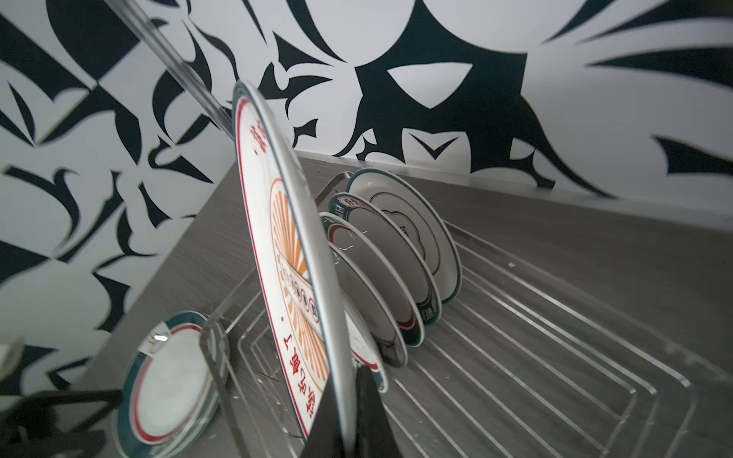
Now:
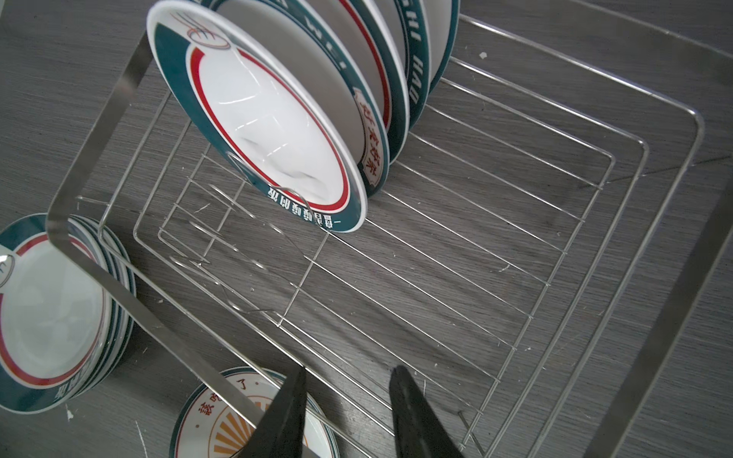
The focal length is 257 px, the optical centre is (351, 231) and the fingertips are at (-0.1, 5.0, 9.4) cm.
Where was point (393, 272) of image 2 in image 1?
[413, 439]
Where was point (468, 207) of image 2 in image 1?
[490, 396]
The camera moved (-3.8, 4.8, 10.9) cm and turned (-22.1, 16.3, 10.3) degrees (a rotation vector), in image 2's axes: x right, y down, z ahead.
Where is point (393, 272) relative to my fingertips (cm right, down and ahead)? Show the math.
In image 1: (413, 439)
Lens distortion: small
Without the rotation = (413, 439) rotated by (22.1, -16.3, -10.3) degrees = (355, 300)
Disparity in x = 355 - 393 = -38 px
Pixels from centre = 355 - 351 = 4 px
Depth = (focal length · move right - pixels from centre · move ahead) / disparity = (257 · (-3.8) - 4 · 10.9) / (-38) = (-976.6 - 43.6) / (-38) = -1020.2 / (-38) = 26.8 cm
Right of the camera ≈ 4.4 cm
Down from the camera ≈ 4.0 cm
From the fingertips = (right, down, depth) - fingertips = (4.4, 4.0, 26.8) - (-0.1, 5.0, 9.4) = (4.5, -1.0, 17.4) cm
Is that point where the fingertips would close? no
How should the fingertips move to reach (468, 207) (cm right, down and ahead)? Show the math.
In image 1: (490, 396)
Lens distortion: small
Without the rotation = (490, 396) rotated by (22.1, -16.3, -10.3) degrees = (408, 255)
Disparity in x = 408 - 468 = -60 px
Pixels from centre = 408 - 351 = 57 px
Depth = (focal length · move right - pixels from centre · move ahead) / disparity = (257 · (-3.8) - 57 · 10.9) / (-60) = (-976.6 - 621.3) / (-60) = -1597.9 / (-60) = 26.6 cm
Right of the camera = (x - centre x) · depth / focal length = (468 - 351) · 26.6 / 257 = 12.1 cm
Down from the camera = (y - centre y) · depth / focal length = (207 - 231) · 26.6 / 257 = -2.5 cm
From the fingertips = (right, down, depth) - fingertips = (12.1, -2.5, 26.6) - (-0.1, 5.0, 9.4) = (12.2, -7.5, 17.2) cm
Is that point where the fingertips would close? no
